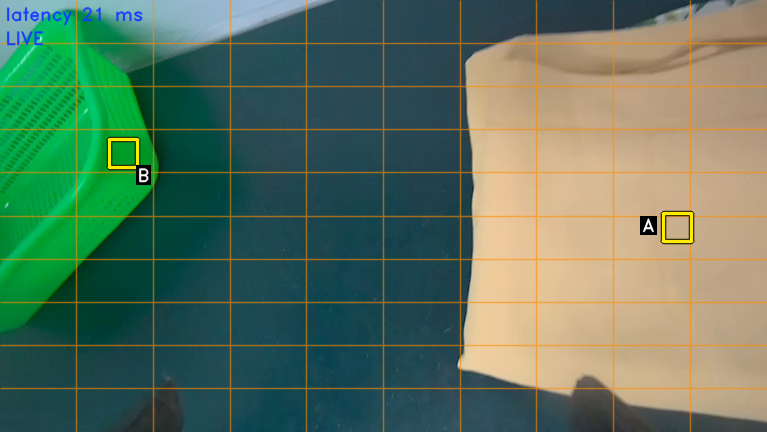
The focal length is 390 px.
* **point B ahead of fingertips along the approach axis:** 12.6 inches
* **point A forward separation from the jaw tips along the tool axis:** 5.0 inches
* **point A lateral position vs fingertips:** 7.0 inches to the right
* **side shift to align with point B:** 10.0 inches to the left
